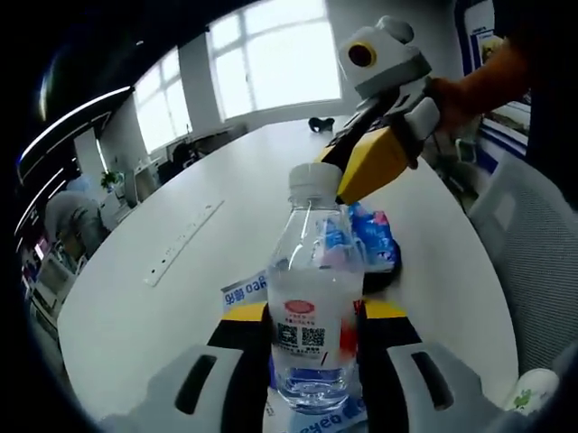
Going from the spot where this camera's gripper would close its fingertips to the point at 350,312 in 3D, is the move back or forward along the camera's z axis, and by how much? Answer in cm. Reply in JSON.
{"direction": "back", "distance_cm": 3.7}

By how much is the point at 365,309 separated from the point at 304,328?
0.110 feet

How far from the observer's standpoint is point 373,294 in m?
0.210

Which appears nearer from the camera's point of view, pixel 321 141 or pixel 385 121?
pixel 385 121

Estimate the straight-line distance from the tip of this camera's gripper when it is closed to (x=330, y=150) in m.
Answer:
0.107

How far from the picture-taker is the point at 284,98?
2.034m

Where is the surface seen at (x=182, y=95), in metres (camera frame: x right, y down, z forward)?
(-2.073, -2.122, 2.146)

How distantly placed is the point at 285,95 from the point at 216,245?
92.16 inches

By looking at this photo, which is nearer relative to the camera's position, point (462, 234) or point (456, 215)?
point (462, 234)

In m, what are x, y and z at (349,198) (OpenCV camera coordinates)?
(0.022, -0.012, 0.097)

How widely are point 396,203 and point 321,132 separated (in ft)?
2.622

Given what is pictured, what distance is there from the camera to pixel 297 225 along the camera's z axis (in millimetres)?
95

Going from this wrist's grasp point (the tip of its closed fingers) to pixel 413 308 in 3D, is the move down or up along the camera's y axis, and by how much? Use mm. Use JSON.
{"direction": "down", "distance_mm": 50}

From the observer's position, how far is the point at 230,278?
262 mm

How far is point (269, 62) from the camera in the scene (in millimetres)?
1737

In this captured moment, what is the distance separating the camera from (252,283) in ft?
0.734

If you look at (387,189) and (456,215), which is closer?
(456,215)

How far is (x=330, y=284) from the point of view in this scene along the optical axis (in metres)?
0.083

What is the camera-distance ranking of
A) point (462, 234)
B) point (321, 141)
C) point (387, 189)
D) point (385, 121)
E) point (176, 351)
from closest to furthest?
point (385, 121) < point (176, 351) < point (462, 234) < point (387, 189) < point (321, 141)

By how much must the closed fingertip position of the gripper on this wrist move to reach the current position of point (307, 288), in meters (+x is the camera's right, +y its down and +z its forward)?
(0.003, -0.021, -0.041)

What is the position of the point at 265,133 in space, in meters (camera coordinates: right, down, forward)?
(-0.302, -0.655, 1.273)

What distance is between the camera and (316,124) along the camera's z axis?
102.2 cm

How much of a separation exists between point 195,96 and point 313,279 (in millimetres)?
3330

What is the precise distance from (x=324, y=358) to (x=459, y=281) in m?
0.226

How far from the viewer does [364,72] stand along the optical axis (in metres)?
0.129

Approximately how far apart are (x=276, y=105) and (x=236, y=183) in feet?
6.849

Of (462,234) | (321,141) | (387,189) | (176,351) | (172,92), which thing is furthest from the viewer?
(172,92)
